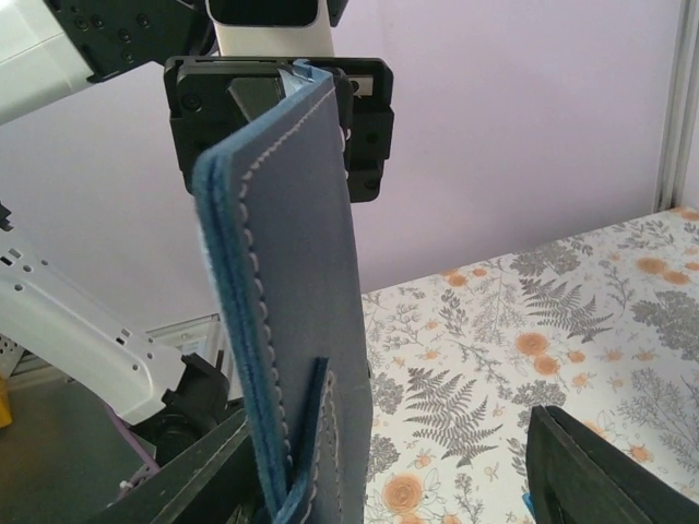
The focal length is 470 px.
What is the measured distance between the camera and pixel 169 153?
0.665 meters

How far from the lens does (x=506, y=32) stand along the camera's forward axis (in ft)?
2.027

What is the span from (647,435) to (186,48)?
524mm

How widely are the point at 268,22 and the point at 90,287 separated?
2.248 ft

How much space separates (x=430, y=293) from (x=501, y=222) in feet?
0.589

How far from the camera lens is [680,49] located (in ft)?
2.114

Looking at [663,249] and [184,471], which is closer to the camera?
[184,471]

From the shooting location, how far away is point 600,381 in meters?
0.513

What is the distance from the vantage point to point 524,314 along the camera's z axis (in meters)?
0.632

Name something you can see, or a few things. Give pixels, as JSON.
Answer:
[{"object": "navy cover", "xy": [296, 273]}]

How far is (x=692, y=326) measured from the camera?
0.540 metres

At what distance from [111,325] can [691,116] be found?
0.836 metres

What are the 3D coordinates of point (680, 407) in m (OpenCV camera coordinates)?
(0.352, 0.155, 0.460)

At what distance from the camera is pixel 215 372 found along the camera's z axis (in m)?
0.501

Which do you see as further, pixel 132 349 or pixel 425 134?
pixel 425 134

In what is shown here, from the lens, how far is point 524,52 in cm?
63.4

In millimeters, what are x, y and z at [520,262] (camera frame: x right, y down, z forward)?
(276, 1, 732)

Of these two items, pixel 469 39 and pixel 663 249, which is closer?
pixel 469 39
